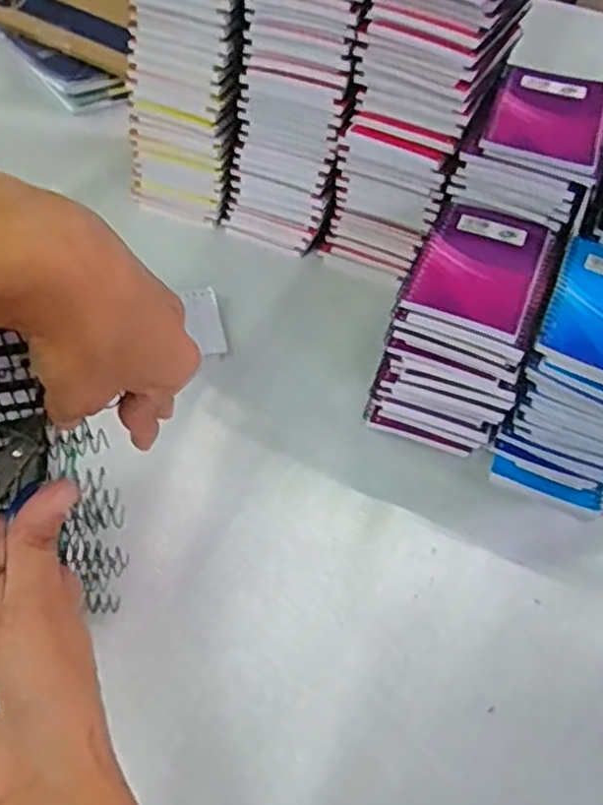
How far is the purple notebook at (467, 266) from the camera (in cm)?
51.8
